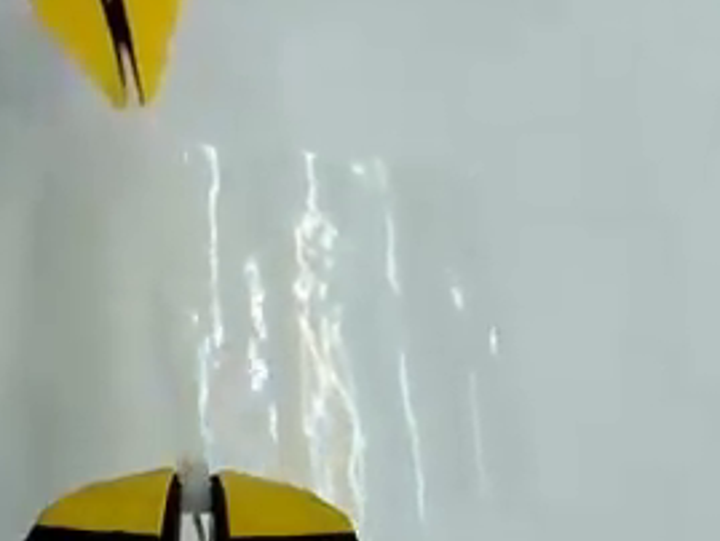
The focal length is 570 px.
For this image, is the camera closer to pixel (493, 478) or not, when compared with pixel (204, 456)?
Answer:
Nope
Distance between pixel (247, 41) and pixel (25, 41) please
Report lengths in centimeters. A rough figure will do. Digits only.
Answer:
12
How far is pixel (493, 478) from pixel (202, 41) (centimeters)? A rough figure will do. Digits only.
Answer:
26
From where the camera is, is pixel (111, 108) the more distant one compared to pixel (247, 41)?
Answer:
Nope
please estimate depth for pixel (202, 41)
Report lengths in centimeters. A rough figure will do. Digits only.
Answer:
28
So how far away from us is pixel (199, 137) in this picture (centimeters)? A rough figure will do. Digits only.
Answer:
25
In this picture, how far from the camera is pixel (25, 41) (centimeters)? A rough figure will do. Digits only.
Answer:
24
